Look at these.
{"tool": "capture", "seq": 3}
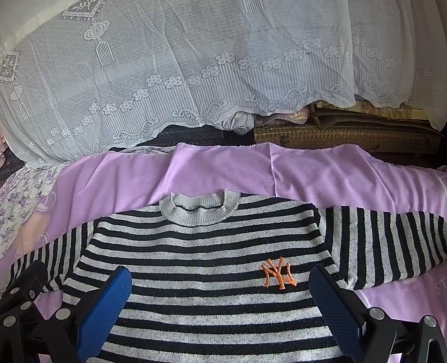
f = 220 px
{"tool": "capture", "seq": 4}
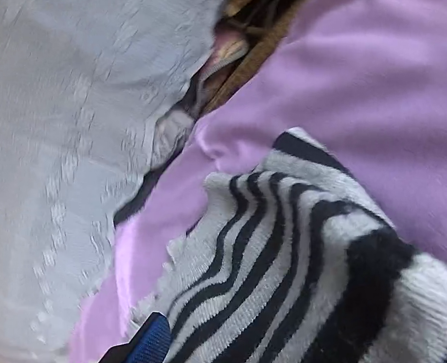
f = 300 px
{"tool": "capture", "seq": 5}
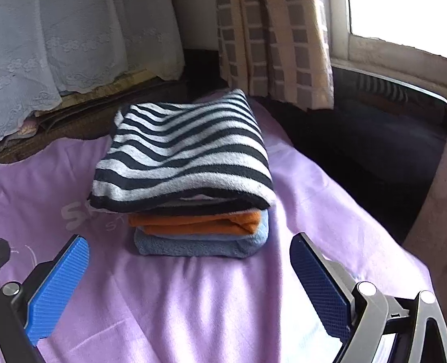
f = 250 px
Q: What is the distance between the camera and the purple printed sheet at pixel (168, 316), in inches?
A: 9.8 in
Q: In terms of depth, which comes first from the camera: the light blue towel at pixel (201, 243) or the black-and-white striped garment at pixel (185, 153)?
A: the black-and-white striped garment
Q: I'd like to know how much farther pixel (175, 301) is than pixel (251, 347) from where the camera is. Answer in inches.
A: 1.9 in
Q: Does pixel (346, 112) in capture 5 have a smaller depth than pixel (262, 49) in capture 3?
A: no
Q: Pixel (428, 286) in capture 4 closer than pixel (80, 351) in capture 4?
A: yes
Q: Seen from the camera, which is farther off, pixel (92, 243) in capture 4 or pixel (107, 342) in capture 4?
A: pixel (92, 243) in capture 4
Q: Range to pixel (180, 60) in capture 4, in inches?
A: 18.5 in
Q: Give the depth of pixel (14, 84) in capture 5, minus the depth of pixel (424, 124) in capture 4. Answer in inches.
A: 15.3 in
